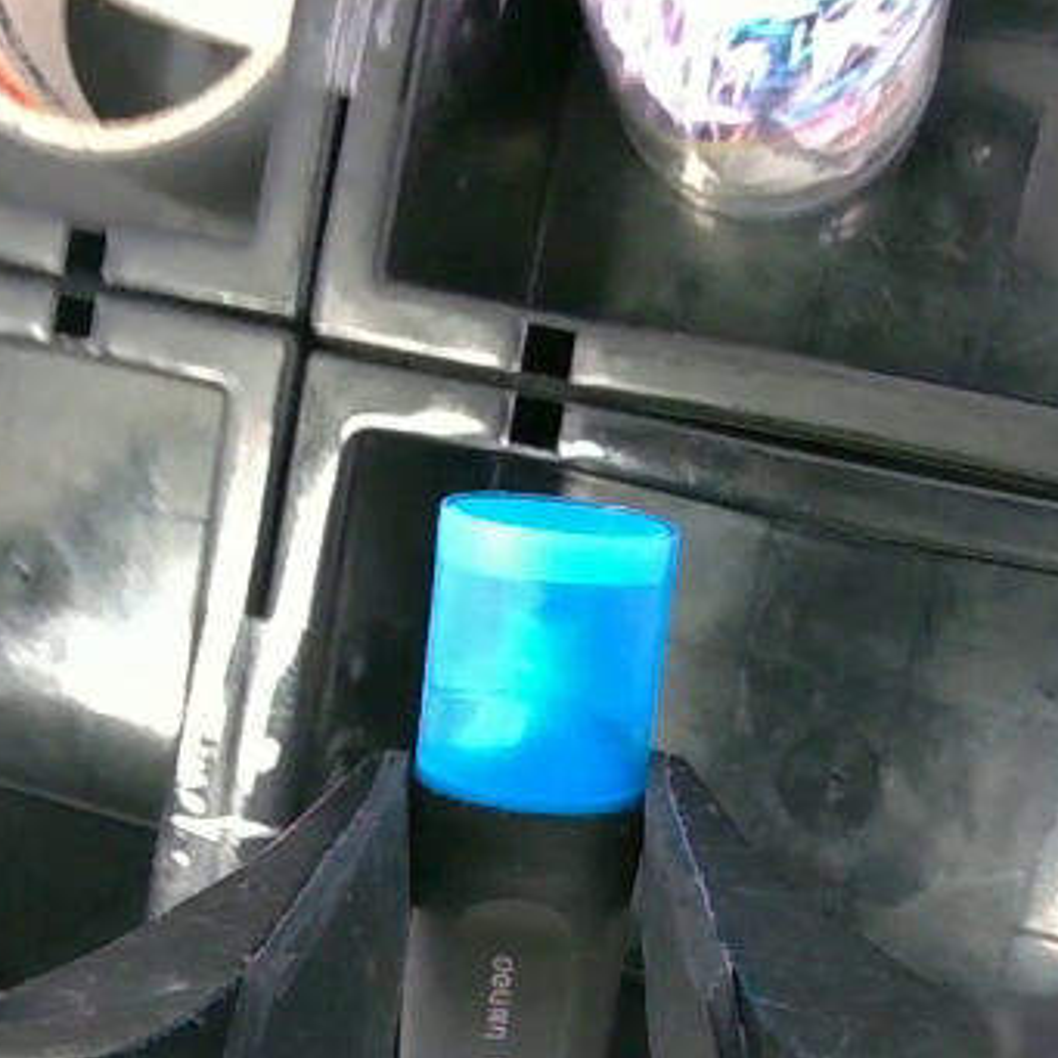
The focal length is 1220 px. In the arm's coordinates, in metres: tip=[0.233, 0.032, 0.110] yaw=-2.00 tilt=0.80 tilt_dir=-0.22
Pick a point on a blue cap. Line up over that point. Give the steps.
Blue cap: at (541, 656)
Where the gripper would land: (526, 786)
Offset right in the image ≈ 0.006 m
Offset up in the image ≈ 0.018 m
Image right, in the arm's axes = (cos(yaw), sin(yaw)) = (cos(-2.00), sin(-2.00)) = (-0.416, -0.909)
Image up, in the arm's axes = (-sin(yaw), cos(yaw)) = (0.909, -0.416)
Move = offset right · image right + offset up · image up = 0.006 · (-0.416, -0.909) + 0.018 · (0.909, -0.416) = (0.014, -0.013) m
New position = tip + move = (0.233, 0.032) + (0.014, -0.013) = (0.247, 0.019) m
Length of the move = √(0.014² + (-0.013)²) = 0.019 m
Lined up already (within 0.02 m)? 0.019 < 0.02, so yes
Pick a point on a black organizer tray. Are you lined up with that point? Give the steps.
Black organizer tray: at (966, 674)
Where the gripper would land: (526, 786)
Offset right in the image ≈ 0.059 m
Offset up in the image ≈ 0.003 m
Image right, in the arm's axes = (cos(yaw), sin(yaw)) = (cos(-2.00), sin(-2.00)) = (-0.416, -0.909)
Image up, in the arm's axes = (-sin(yaw), cos(yaw)) = (0.909, -0.416)
Move = offset right · image right + offset up · image up = 0.059 · (-0.416, -0.909) + 0.003 · (0.909, -0.416) = (-0.022, -0.055) m
New position = tip + move = (0.233, 0.032) + (-0.022, -0.055) = (0.211, -0.023) m
Length of the move = √((-0.022)² + (-0.055)²) = 0.059 m
Lined up (within 0.02 m)? 0.059 ≥ 0.02, so no
